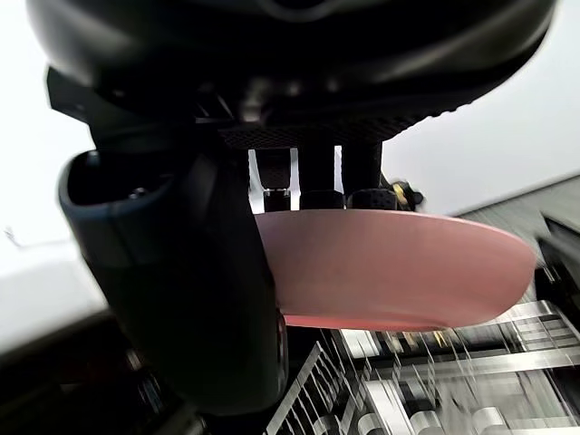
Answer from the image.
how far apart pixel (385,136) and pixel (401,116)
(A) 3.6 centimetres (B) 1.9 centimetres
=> (B)
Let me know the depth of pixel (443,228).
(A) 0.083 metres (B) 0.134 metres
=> (A)
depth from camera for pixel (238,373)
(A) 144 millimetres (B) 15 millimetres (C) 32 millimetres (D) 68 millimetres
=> (D)
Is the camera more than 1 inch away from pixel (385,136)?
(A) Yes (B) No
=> (A)
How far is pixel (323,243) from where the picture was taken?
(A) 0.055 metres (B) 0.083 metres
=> (B)
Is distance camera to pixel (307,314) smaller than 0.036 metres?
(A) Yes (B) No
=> (B)
